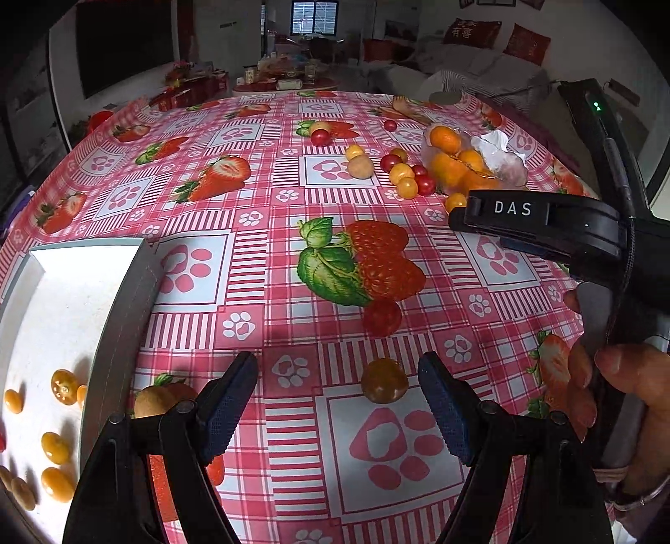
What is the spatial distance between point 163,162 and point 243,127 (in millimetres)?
128

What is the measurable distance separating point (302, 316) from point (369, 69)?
139.18 inches

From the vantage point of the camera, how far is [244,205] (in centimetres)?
20.3

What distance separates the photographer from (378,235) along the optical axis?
19.2 centimetres

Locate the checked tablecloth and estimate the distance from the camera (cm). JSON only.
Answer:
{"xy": [268, 268], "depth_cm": 16.7}

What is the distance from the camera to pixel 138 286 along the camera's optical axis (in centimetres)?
12.0

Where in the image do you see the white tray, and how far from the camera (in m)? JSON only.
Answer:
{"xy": [122, 293], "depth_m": 0.105}

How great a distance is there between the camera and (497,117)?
37.4cm

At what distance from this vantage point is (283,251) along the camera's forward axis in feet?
0.578

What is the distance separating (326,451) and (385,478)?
0.033 m

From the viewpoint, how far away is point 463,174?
211 millimetres

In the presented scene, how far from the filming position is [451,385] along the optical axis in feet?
0.278

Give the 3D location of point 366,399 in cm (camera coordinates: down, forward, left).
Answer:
(5.8, 12.3, -1.5)

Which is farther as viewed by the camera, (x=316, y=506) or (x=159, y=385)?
(x=159, y=385)

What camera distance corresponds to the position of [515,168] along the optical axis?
225mm

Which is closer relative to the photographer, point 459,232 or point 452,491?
point 452,491

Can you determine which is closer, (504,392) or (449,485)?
(449,485)

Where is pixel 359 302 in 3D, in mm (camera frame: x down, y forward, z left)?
(10, 157, -13)

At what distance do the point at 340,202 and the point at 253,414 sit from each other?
0.173 m
